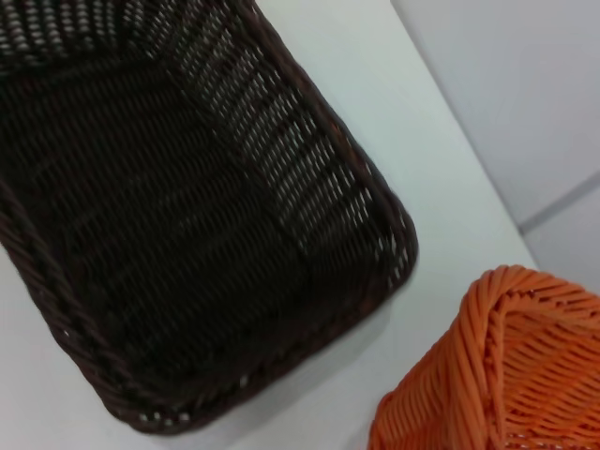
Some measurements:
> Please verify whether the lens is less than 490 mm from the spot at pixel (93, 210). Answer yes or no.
yes
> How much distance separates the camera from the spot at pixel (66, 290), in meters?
0.251 m
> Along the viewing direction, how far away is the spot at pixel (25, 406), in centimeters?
30.9 cm
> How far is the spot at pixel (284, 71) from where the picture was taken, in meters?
0.376 m
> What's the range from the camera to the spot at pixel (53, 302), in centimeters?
24.9 cm
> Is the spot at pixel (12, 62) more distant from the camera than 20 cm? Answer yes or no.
yes
